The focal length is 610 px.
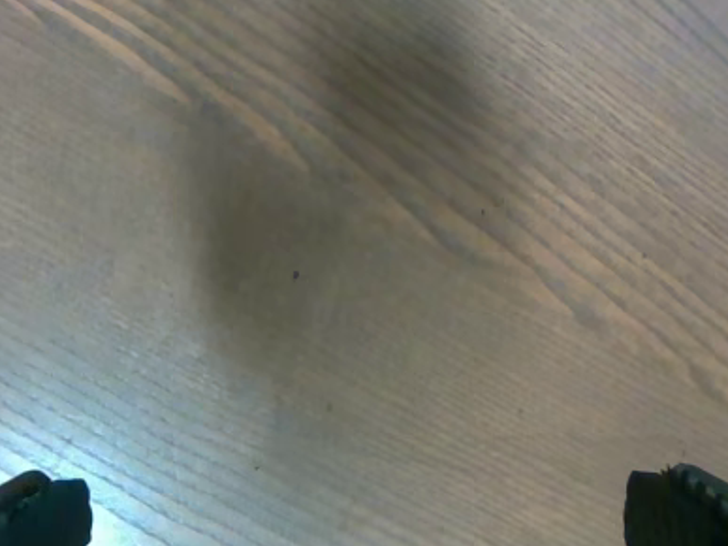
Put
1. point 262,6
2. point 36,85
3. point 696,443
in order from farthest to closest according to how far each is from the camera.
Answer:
point 696,443 → point 262,6 → point 36,85

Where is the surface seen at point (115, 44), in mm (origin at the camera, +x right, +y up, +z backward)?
(-115, 106, -283)

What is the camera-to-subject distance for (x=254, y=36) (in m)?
0.302

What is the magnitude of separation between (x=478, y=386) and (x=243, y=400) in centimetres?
11.8

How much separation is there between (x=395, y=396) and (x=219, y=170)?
13.7 centimetres

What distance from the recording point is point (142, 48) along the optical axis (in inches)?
11.27

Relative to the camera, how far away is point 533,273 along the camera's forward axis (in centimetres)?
32.7

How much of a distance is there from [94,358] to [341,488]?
0.126m

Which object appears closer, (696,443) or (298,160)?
(298,160)

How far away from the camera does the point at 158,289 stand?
10.79 inches

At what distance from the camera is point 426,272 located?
0.310m

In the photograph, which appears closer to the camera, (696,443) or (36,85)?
(36,85)

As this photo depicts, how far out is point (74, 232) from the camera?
0.877 feet

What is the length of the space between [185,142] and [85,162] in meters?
0.045

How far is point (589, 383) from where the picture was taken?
1.075ft

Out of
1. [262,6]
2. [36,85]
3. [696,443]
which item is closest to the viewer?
[36,85]

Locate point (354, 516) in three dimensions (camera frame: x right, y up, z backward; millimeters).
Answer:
(-4, -115, -284)

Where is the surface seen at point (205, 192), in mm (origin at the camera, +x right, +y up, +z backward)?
(-74, 37, -285)

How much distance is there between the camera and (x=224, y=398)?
275mm

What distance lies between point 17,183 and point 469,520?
0.262 m

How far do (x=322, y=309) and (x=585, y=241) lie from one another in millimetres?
153

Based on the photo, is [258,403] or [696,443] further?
[696,443]

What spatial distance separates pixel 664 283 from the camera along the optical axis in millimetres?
349
